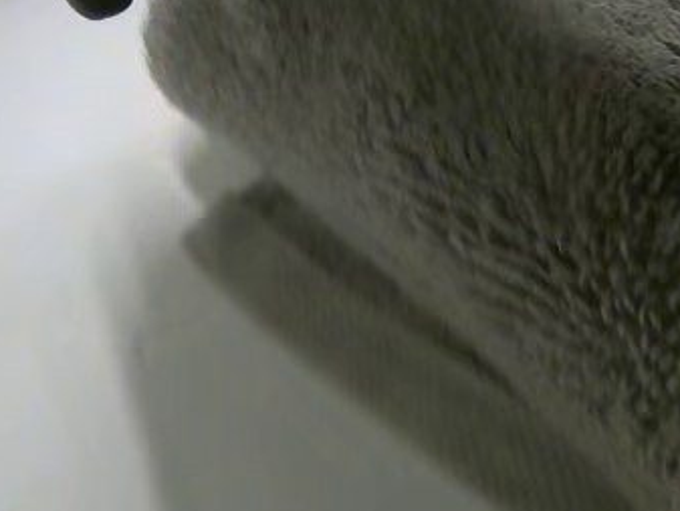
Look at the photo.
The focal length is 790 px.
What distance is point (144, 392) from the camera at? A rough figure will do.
Maybe 11 inches.

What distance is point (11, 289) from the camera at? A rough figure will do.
Maybe 13 inches.

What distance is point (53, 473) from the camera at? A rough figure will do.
Maybe 10 inches.

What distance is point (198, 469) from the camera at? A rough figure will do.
Maybe 10 inches.

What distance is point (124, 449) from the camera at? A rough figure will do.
Maybe 10 inches.

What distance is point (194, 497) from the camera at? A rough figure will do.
Maybe 10 inches.

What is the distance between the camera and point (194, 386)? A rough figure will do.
Somewhere near 11 inches.

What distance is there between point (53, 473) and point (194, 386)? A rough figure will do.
Approximately 2 inches.

